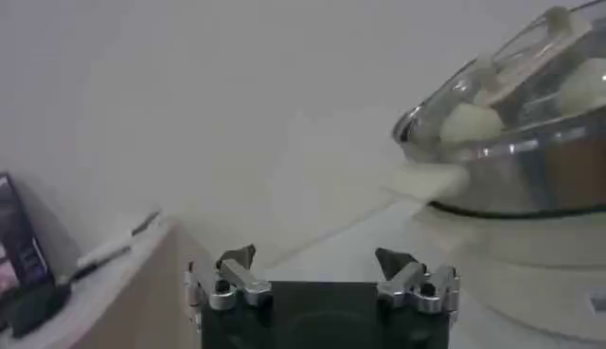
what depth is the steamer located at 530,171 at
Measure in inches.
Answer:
Around 9.3 in.
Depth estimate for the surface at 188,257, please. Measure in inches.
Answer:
Around 27.3 in.
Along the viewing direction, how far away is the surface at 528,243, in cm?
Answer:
About 26.6 cm.
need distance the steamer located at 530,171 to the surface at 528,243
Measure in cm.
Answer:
About 7.2 cm apart.
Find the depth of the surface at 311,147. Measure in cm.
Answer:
Somewhere near 64.8 cm.
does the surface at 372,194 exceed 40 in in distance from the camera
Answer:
no
